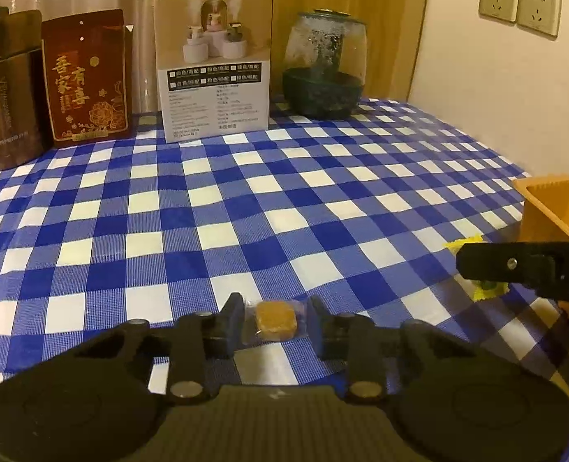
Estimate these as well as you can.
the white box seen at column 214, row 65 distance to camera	30.0cm
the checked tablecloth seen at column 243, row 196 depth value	25.8cm
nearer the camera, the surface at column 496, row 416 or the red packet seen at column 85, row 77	the surface at column 496, row 416
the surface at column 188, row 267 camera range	19.0cm
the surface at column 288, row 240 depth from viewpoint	22.0cm
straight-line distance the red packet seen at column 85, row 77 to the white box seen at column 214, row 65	15.7cm
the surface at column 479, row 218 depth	27.0cm
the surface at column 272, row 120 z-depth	40.8cm
